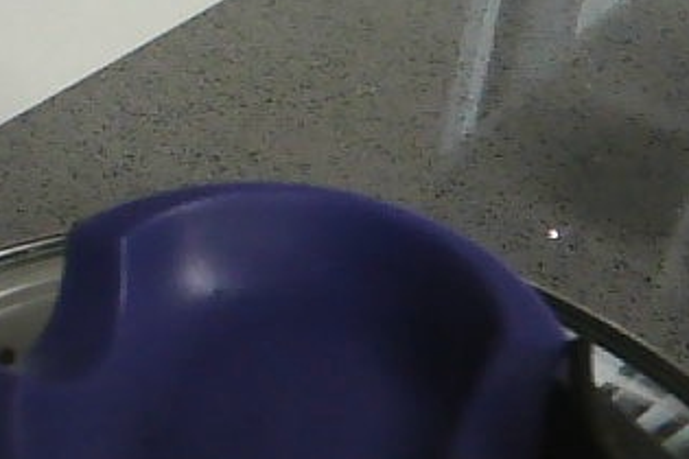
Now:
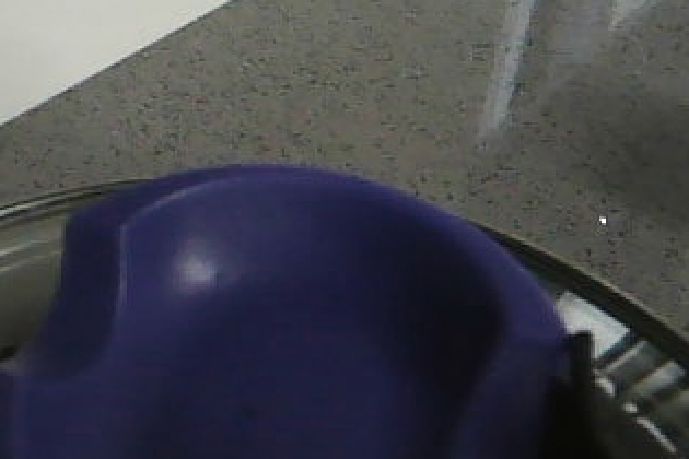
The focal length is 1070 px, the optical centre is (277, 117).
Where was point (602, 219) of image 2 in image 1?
[553, 232]
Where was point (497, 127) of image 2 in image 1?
[451, 143]
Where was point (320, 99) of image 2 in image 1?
[276, 118]
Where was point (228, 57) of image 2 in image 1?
[185, 78]
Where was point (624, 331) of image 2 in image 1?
hidden
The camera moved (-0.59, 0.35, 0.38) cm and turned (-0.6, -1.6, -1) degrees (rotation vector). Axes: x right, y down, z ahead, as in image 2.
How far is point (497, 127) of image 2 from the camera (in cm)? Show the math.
Same point in image 1: (451, 143)
Lens distortion: small
With the camera's turn undone = (451, 143) rotated by (0.6, 1.6, 1) degrees = (481, 135)
Shift in x = 481 - 497 = -16 px
Pixels from centre = 481 - 277 = 204 px
Depth = (focal length * move right - pixels from centre * move ahead) / shift = (1070 * (-0.59) - 204 * 0.38) / (-16) = (-631.3 - 77.52) / (-16) = -708.82 / (-16) = 44.3 cm
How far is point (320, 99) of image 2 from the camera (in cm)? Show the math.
Same point in image 1: (276, 118)
Lens distortion: small
With the camera's turn undone = (276, 118) rotated by (0.6, 1.6, 1) degrees = (306, 107)
Shift in x = 306 - 320 = -14 px
Pixels from centre = 306 - 277 = 29 px
Depth = (focal length * move right - pixels from centre * move ahead) / shift = (1070 * (-0.59) - 29 * 0.38) / (-14) = (-631.3 - 11.02) / (-14) = -642.32 / (-14) = 45.9 cm
